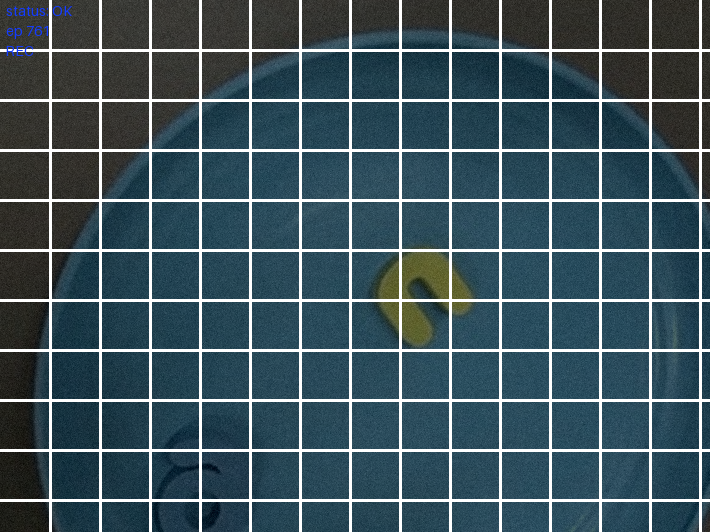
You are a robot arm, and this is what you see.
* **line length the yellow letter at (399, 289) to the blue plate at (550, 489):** 0.083 metres
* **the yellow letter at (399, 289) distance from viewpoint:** 0.259 metres
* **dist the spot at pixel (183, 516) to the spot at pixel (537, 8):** 0.172 metres
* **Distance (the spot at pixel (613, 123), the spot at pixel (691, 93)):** 0.045 metres
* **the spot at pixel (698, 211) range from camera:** 0.259 metres
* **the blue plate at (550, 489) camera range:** 0.284 metres
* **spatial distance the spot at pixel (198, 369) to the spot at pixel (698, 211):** 0.144 metres
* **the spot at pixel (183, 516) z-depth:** 0.256 metres
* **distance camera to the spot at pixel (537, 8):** 0.269 metres
